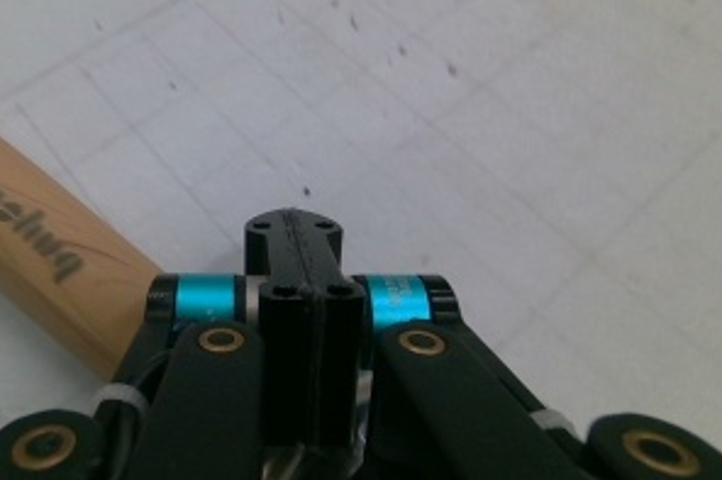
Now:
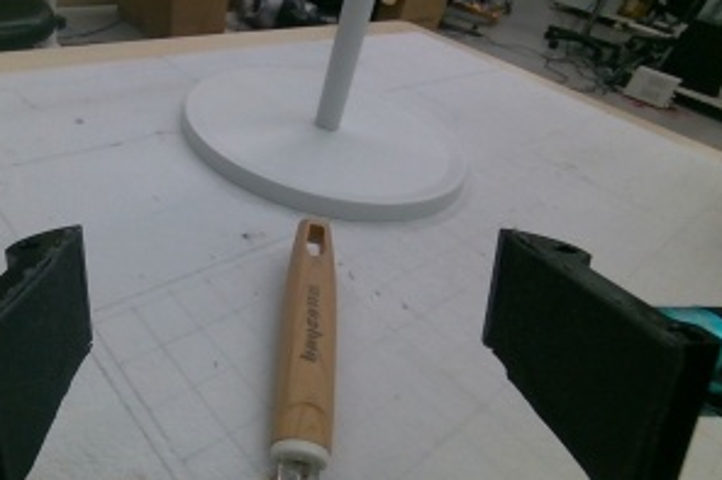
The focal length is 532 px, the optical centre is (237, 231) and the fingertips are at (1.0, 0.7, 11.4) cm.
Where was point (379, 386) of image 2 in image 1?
[393, 237]
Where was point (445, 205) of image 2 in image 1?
out of view
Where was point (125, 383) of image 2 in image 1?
out of view
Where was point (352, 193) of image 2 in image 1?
out of view
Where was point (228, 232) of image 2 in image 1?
out of view
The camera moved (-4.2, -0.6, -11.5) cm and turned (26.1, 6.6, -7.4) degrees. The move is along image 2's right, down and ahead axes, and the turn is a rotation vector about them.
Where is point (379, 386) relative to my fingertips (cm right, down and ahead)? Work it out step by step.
In image 1: (393, 237)
Lens distortion: small
With the camera's turn undone = (393, 237) rotated by (-26.1, -6.6, 7.4) degrees = (324, 514)
Shift in y = 514 - 386 = 128 px
Pixels from centre = 514 - 231 = 283 px
Depth = (focal length * move down - pixels from centre * move ahead) / shift = (532 * (-0.6) - 283 * (-11.5)) / 128 = (-319.2 - (-3254.5)) / 128 = 2935.3 / 128 = 22.9 cm
Right of the camera = (x - centre x) * depth / focal length = (379 - 237) * 22.9 / 532 = 6.1 cm
Down from the camera = (y - centre y) * depth / focal length = (386 - 231) * 22.9 / 532 = 6.7 cm
Offset = (right, down, depth) - fingertips = (6.1, 6.7, 22.9) - (1.0, 0.7, 11.4) = (5.1, 6.0, 11.5) cm
Is that point where the fingertips would close? no
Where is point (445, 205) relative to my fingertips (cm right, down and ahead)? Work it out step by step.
In image 1: out of view, so can't triangulate
Depth by eye ≈ 34.7 cm
Right of the camera = (x - centre x) * depth / focal length = (445 - 237) * 34.7 / 532 = 13.6 cm
Down from the camera = (y - centre y) * depth / focal length = (205 - 231) * 34.7 / 532 = -1.7 cm
Offset = (right, down, depth) - fingertips = (13.6, -1.7, 34.7) - (1.0, 0.7, 11.4) = (12.6, -2.4, 23.3) cm
Is that point where the fingertips would close? no
